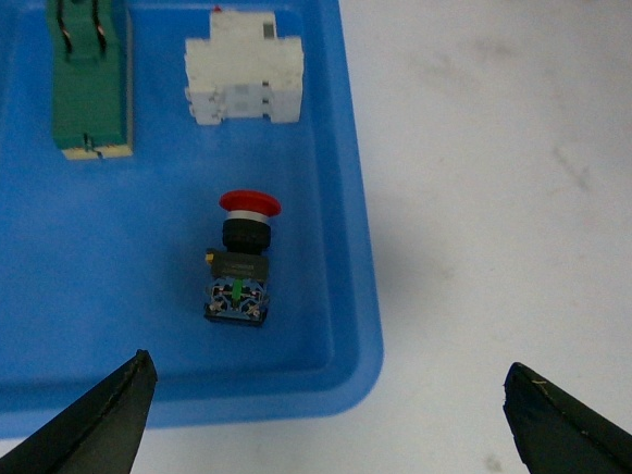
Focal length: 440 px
### my fingertips and the blue tray at (12, 306), less than 50 centimeters apart? Answer yes or no.
yes

